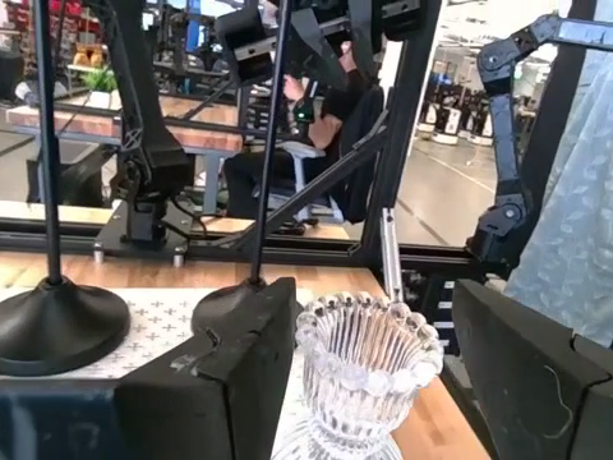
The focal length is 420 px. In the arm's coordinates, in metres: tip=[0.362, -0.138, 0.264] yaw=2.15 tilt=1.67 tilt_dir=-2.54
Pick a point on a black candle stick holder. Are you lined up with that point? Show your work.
Black candle stick holder: at (58, 326)
Going straight down, the gripper lands at: (355, 405)
Error right in the picture ≈ -0.137 m
Error up in the picture ≈ 0.080 m
Picture right, in the arm's axes = (cos(yaw), sin(yaw)) = (cos(2.15), sin(2.15)) = (-0.547, 0.837)
Picture up, in the arm's axes = (-sin(yaw), cos(yaw)) = (-0.837, -0.547)
Move = error right × picture right + error up × picture up = -0.137 × (-0.547, 0.837) + 0.080 × (-0.837, -0.547) = (0.008, -0.158) m
Target = tip + move = (0.362, -0.138) + (0.008, -0.158) = (0.370, -0.296) m
Length of the move = √(0.008² + (-0.158)²) = 0.158 m
Lined up (within 0.02 m)? 0.158 ≥ 0.02, so no
